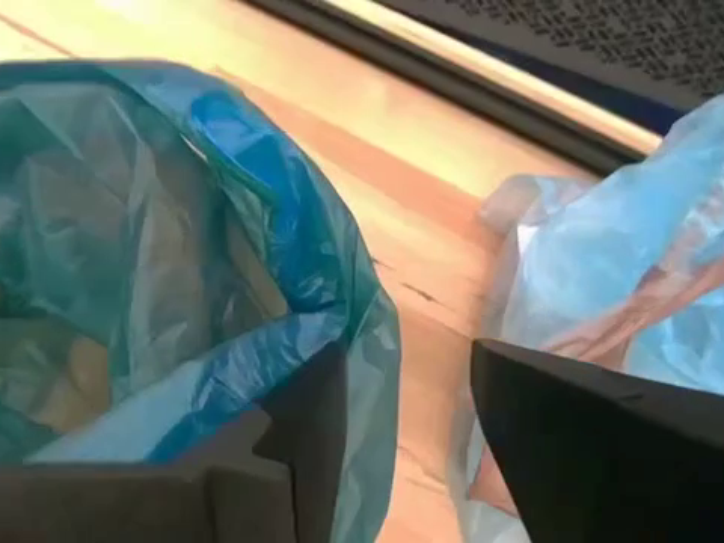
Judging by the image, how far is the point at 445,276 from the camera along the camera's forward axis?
340mm

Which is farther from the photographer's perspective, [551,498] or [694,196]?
[694,196]

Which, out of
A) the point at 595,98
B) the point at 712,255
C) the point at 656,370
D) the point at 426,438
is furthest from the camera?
the point at 595,98

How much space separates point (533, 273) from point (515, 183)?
0.250 ft

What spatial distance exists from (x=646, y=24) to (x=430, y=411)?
490 mm

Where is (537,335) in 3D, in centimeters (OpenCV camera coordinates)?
(8.9, 3.2, 24.6)

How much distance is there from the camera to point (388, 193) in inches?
13.79

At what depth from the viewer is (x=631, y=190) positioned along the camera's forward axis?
240mm

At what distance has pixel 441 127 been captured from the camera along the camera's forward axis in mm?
350

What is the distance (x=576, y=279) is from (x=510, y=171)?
0.402 feet

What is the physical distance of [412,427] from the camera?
13.13 inches

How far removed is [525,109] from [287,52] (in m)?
0.180

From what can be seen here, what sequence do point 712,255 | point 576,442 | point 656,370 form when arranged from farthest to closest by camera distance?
point 656,370 → point 712,255 → point 576,442

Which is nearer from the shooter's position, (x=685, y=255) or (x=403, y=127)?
(x=685, y=255)

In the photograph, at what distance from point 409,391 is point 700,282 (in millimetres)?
194

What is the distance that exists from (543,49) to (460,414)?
0.424m

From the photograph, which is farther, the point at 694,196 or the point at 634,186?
the point at 634,186

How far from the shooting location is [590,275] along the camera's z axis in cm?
24.1

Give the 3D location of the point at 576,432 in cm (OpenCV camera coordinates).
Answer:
(3.1, 2.3, 6.9)

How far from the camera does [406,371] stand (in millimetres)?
336

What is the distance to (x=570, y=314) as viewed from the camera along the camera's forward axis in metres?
0.241

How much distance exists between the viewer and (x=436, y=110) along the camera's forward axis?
1.152 feet

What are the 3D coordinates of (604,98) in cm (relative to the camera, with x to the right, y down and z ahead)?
(26.3, -18.7, 52.8)
